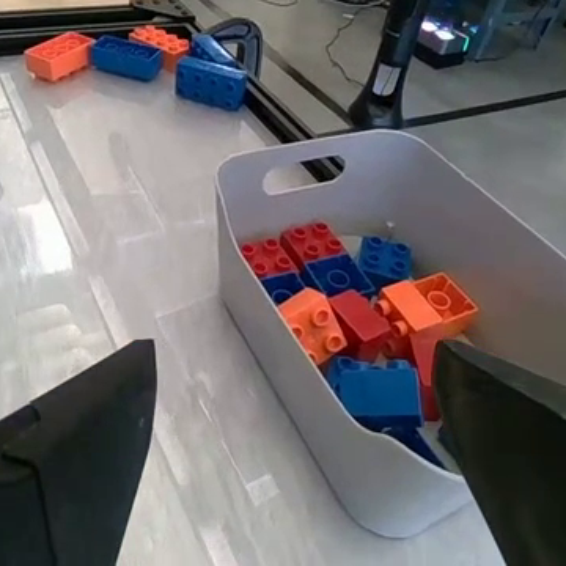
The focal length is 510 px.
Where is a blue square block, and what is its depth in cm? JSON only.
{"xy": [384, 257], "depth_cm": 31.7}
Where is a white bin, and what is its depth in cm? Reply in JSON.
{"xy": [554, 323], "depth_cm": 25.3}
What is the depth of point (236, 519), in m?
0.22
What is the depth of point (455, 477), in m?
0.16
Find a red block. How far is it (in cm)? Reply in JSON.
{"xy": [362, 323], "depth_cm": 26.4}
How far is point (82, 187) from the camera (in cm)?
37.5
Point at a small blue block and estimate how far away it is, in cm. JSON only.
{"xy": [124, 57], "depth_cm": 48.5}
